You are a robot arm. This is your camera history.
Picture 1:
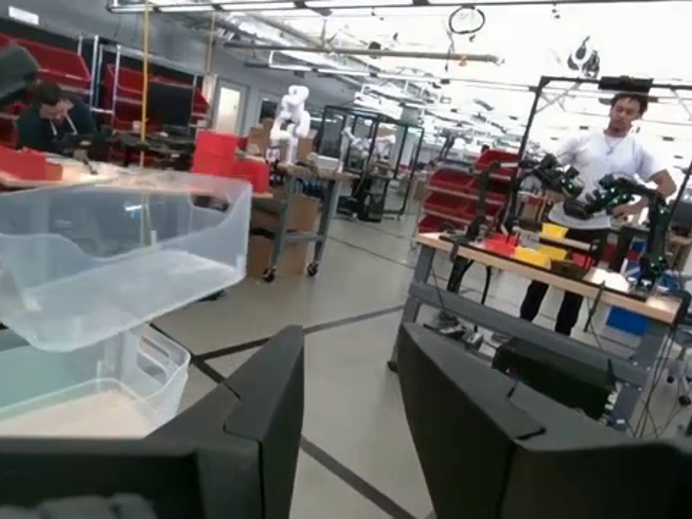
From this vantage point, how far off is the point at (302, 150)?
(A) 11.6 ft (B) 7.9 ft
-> (A) 11.6 ft
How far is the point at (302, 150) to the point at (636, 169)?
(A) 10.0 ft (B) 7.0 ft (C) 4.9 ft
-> (B) 7.0 ft
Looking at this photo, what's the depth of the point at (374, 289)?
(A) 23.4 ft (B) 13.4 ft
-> (B) 13.4 ft
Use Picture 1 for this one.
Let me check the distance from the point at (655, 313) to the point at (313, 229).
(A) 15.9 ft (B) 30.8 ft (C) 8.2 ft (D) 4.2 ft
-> (C) 8.2 ft
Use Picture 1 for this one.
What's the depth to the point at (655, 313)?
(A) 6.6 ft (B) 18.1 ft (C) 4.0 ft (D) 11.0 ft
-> (A) 6.6 ft
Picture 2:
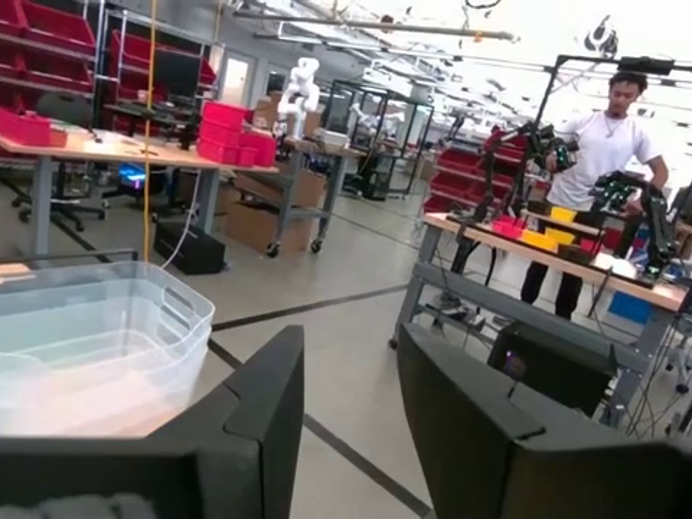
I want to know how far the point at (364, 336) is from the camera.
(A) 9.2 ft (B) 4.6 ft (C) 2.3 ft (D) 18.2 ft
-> (A) 9.2 ft
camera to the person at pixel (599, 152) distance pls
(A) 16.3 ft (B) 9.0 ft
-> (B) 9.0 ft
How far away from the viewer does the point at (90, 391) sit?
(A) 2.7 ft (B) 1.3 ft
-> (B) 1.3 ft
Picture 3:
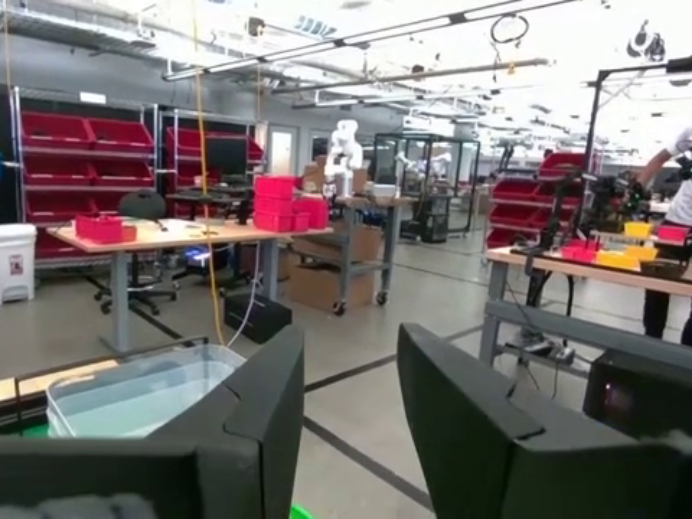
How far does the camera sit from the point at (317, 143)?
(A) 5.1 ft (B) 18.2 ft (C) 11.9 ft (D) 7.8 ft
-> (B) 18.2 ft
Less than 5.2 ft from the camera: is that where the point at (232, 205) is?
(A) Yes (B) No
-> (B) No
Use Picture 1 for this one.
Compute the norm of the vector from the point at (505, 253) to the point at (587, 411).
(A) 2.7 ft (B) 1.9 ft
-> (A) 2.7 ft
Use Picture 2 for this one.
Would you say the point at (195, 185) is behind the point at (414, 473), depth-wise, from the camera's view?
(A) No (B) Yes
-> (B) Yes
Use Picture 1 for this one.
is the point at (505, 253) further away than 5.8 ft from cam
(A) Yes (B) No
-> (A) Yes
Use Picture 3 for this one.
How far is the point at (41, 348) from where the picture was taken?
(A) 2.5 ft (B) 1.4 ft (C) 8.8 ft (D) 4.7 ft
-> (C) 8.8 ft
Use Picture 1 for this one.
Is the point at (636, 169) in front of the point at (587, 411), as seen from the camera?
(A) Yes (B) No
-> (B) No
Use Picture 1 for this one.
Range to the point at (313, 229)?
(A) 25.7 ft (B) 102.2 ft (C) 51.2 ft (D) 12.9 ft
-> (D) 12.9 ft
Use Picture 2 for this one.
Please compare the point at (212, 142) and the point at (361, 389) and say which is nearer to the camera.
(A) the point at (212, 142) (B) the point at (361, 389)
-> (B) the point at (361, 389)
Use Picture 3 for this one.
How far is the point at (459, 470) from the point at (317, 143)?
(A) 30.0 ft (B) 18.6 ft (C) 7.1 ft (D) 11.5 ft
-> (B) 18.6 ft
